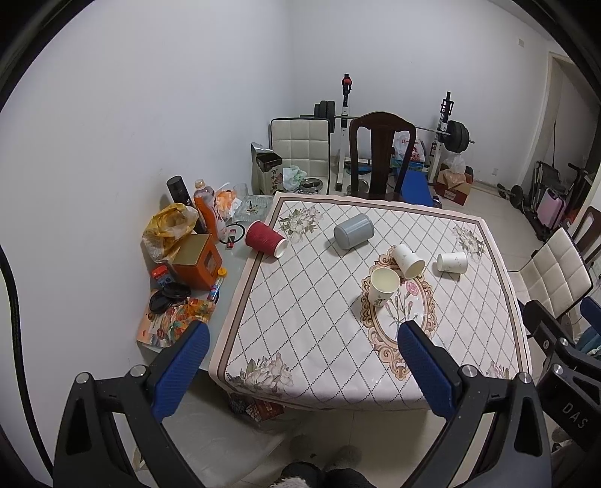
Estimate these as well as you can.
To crop away whatever lies beyond the grey cup located at (353,231), on the side opposite the red ribbed cup located at (261,238), which edge of the image would you trim, right or left? -> Right.
Should a person facing the camera turn left to look at the white paper cup located at (409,263)? -> Yes.
If you subtract the horizontal image position of the grey cup located at (353,231) from that of the plain white cup located at (453,261), measured from the left edge, is the result positive? -> Yes.
If this photo were mirrored side-to-side, on which side of centre would the white paper cup located at (409,263) be: left or right? -> Left.
